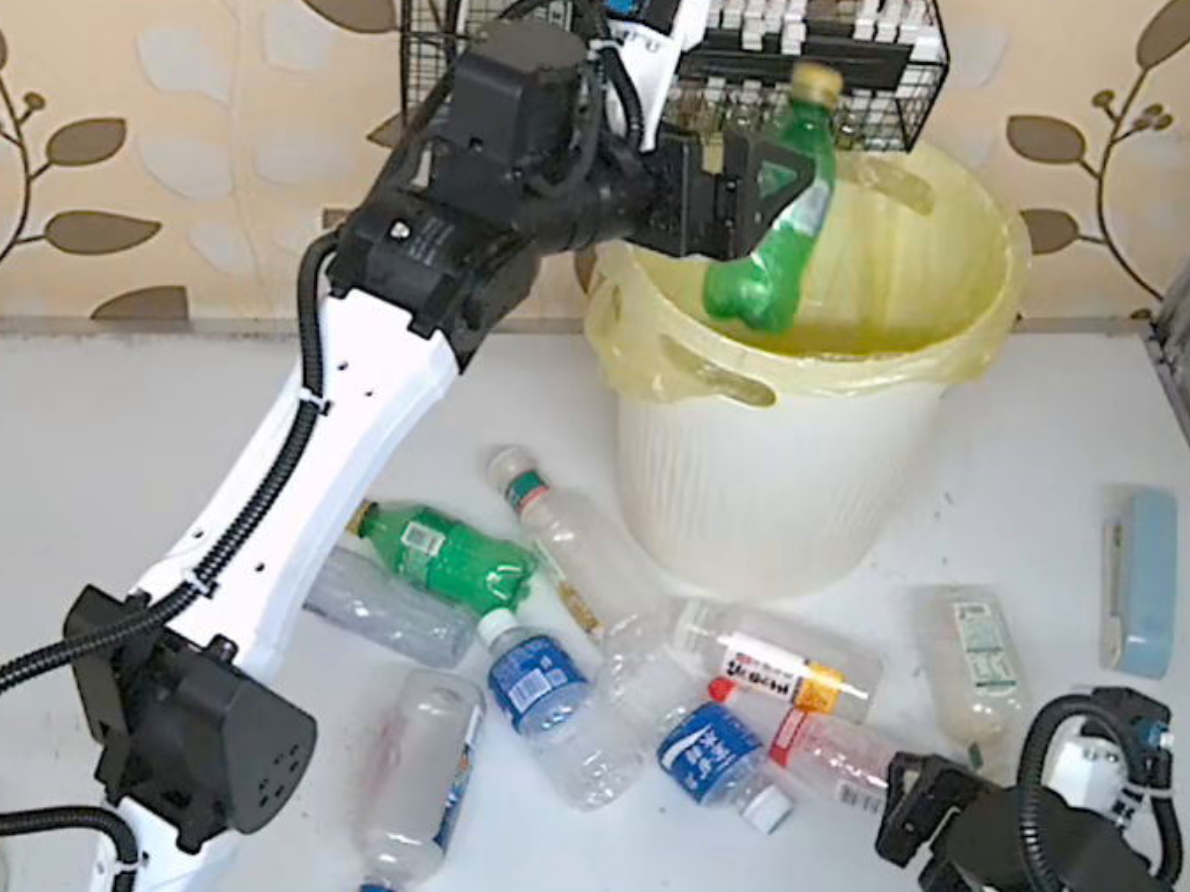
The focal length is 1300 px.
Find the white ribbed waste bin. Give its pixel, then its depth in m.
(781, 483), 0.916 m
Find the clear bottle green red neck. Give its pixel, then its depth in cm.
(579, 554), 102.6 cm
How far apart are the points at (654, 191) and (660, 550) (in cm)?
42.3
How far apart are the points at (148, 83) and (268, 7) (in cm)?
13.0
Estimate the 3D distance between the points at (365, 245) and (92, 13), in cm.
52.4
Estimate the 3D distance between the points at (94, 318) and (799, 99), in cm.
75.0
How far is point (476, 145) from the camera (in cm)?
62.5
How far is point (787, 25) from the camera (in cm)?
83.0
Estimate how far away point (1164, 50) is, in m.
1.033
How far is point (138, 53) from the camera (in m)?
1.038
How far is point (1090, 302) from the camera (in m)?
1.233
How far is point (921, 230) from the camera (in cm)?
96.1
